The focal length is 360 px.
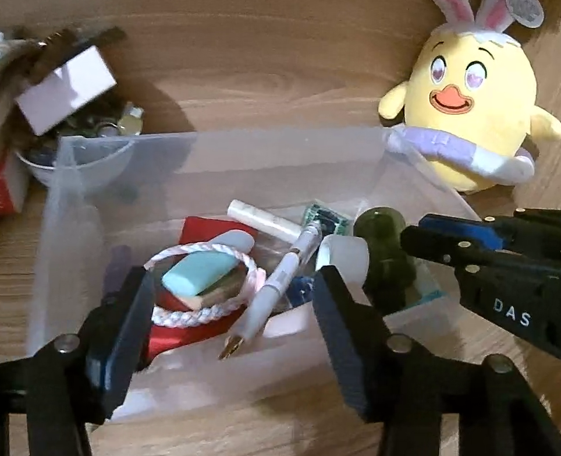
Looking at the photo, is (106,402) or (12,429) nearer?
(106,402)

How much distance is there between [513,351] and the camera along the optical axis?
23.3 centimetres

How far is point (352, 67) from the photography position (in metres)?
0.36

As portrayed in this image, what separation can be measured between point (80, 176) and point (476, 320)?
12.37 inches

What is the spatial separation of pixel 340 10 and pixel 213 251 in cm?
27.7

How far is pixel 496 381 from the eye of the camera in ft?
0.22

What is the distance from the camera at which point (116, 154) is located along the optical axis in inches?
8.39

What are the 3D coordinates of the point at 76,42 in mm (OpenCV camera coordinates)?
(-146, -133, 203)

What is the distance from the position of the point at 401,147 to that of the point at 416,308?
0.533 ft

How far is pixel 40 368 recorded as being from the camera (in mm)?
63

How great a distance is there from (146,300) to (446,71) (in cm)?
33.6

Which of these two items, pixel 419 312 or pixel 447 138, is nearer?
pixel 419 312

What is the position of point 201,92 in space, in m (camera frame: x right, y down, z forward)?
(-0.075, -0.130, 0.323)

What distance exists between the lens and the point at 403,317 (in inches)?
6.02

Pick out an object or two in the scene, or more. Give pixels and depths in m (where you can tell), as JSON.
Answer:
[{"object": "white rope bracelet", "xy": [188, 317]}, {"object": "clear plastic bin", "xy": [235, 148]}, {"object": "white pen", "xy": [281, 285], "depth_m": 0.187}, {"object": "teal eraser", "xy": [200, 280], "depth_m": 0.174}, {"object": "small box", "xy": [66, 87], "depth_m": 0.203}, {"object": "dark green bottle", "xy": [386, 250], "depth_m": 0.235}]

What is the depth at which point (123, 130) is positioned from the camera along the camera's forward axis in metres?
0.25

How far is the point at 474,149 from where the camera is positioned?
283 mm
